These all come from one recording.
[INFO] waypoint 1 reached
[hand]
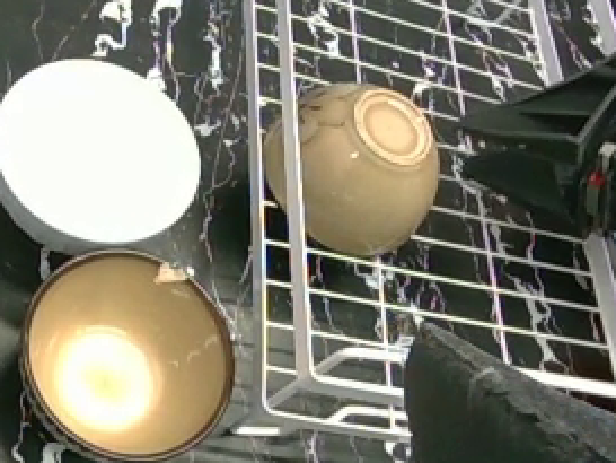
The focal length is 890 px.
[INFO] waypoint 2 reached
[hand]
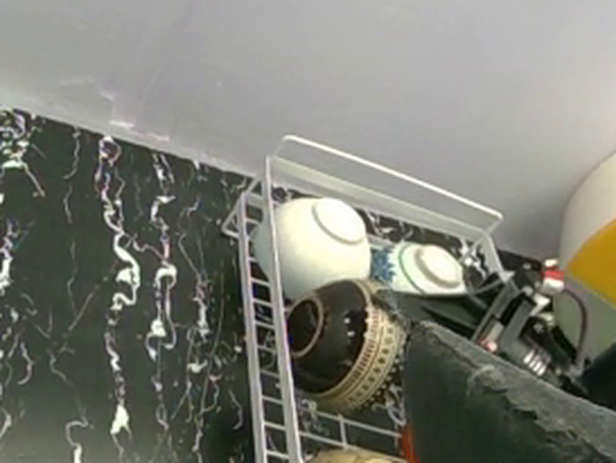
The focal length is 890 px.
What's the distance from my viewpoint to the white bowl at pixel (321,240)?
82.5 cm
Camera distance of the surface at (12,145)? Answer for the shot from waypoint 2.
85.1 cm
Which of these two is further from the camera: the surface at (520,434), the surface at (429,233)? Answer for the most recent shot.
The surface at (429,233)
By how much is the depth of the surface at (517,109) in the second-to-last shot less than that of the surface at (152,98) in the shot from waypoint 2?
37.7 cm
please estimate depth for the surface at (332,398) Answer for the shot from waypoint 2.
72.2 cm
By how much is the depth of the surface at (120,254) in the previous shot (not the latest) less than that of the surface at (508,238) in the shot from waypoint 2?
71.8 cm
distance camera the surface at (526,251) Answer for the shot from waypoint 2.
119.5 cm
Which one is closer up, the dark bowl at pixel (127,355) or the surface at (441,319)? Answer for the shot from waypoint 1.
The dark bowl at pixel (127,355)
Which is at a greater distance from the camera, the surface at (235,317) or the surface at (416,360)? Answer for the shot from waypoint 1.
The surface at (235,317)
